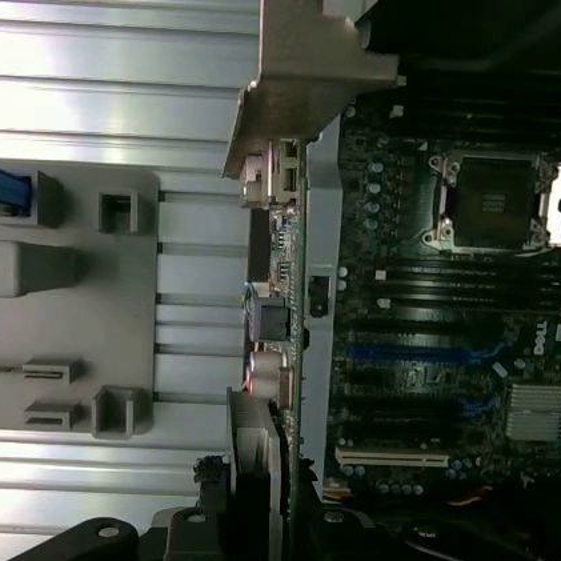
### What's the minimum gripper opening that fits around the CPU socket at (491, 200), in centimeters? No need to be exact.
Approximately 8 centimeters

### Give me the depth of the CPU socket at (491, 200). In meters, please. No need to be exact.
Approximately 0.39 meters

